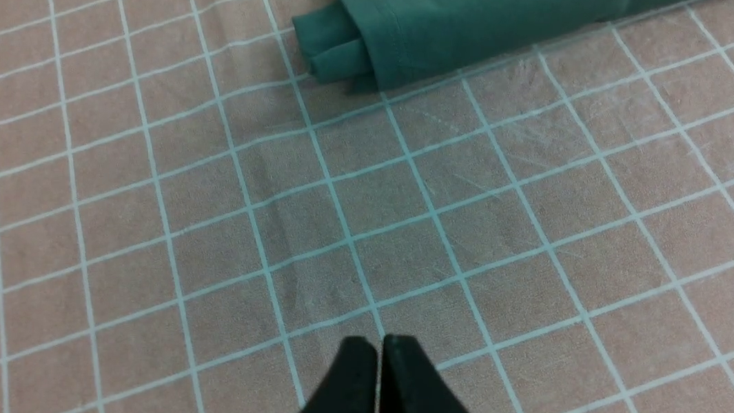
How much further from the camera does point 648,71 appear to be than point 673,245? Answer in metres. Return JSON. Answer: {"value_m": 0.049}
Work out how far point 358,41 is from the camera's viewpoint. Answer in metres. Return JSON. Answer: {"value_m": 0.353}
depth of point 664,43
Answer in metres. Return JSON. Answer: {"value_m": 0.369}
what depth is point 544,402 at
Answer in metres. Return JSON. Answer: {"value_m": 0.285}
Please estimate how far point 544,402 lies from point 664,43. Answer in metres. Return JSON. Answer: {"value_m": 0.223}
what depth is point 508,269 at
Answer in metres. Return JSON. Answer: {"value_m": 0.316}
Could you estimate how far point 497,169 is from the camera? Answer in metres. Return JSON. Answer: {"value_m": 0.343}
